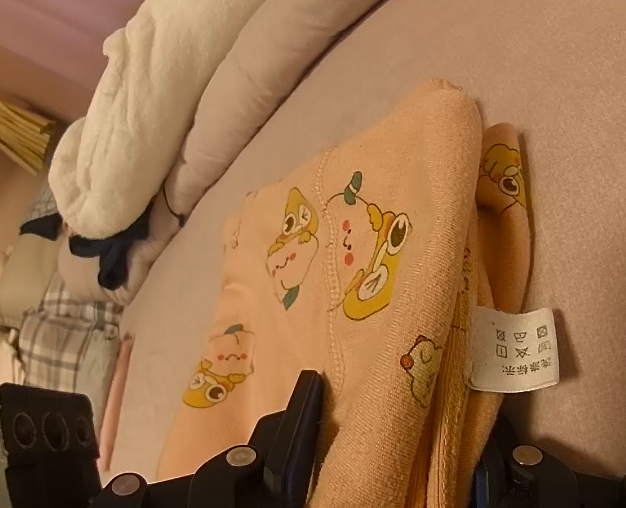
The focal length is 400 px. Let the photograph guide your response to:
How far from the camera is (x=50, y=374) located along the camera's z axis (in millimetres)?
816

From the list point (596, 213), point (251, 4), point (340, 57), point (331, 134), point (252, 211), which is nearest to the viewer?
point (596, 213)

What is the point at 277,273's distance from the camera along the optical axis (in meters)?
0.166

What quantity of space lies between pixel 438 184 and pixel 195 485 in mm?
88

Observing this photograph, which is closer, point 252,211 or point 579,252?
point 579,252

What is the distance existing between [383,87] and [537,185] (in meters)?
0.142

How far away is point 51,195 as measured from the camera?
1.272 m

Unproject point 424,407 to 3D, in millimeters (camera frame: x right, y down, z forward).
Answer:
(22, 31, 74)

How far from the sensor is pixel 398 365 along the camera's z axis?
0.255 ft

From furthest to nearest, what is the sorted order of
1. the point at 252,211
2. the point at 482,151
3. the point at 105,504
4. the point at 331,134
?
the point at 331,134 → the point at 252,211 → the point at 482,151 → the point at 105,504

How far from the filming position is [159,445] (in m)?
0.325

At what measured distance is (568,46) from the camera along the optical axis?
108 mm

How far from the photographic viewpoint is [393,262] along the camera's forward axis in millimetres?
101

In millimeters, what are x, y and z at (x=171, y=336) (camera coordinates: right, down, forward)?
(-156, 86, 411)

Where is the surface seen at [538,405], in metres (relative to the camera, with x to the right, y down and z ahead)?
(0.051, 0.035, 0.077)

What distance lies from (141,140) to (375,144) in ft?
1.429

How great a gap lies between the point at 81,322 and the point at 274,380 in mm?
1011

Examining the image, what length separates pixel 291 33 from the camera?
322 mm

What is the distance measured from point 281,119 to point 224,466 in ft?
1.131

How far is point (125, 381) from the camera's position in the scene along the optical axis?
2.091ft

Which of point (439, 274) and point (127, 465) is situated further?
point (127, 465)

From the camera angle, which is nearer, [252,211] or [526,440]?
[526,440]

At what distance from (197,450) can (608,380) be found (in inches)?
6.49
